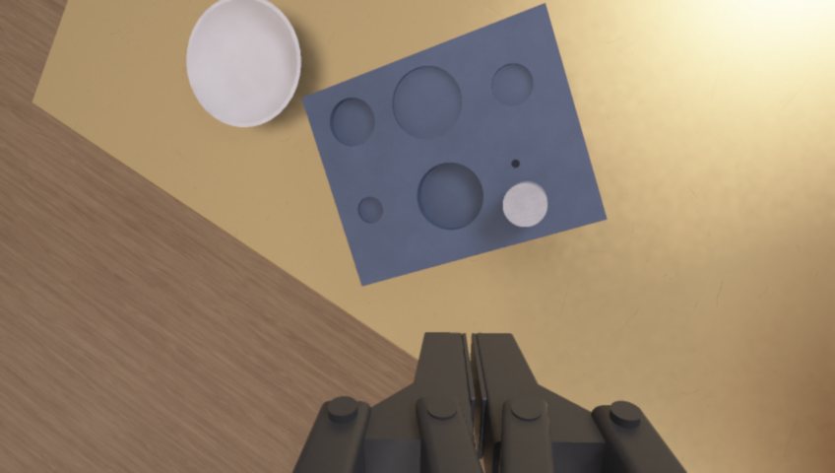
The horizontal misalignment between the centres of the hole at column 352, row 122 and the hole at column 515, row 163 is 4.4 inches.
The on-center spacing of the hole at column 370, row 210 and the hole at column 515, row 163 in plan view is 4.0 inches.
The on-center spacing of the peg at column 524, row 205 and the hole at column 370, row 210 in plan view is 4.1 inches.
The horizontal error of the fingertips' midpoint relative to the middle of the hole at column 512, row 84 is 3.4 inches.
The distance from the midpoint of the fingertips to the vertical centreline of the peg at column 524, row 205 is 0.6 inches.
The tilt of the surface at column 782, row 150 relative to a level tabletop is 0 deg.
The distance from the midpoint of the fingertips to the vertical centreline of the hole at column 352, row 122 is 5.1 inches.
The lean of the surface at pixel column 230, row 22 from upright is 50 deg.
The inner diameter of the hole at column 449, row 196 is 1.7 inches.
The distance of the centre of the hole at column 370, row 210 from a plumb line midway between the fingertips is 4.0 inches.
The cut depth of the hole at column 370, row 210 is 0.2 inches.
